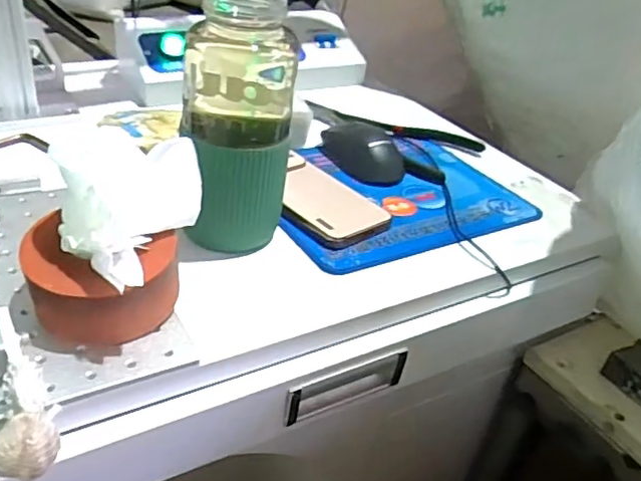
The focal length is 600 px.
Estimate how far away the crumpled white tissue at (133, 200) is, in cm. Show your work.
Opposite edges: (120, 129), (120, 293)
True size ~ 10.7 cm
Size in pixels = 293 - 129 = 164 px
Depth = focal length * true size / size in pixels = 600 * 10.7 / 164 = 39.1 cm
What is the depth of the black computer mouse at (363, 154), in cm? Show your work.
Opposite edges: (321, 136), (405, 169)
True size ~ 9.6 cm
Size in pixels = sqrt((405 - 321)**2 + (169 - 136)**2) = 90 px
Depth = focal length * true size / size in pixels = 600 * 9.6 / 90 = 64.0 cm
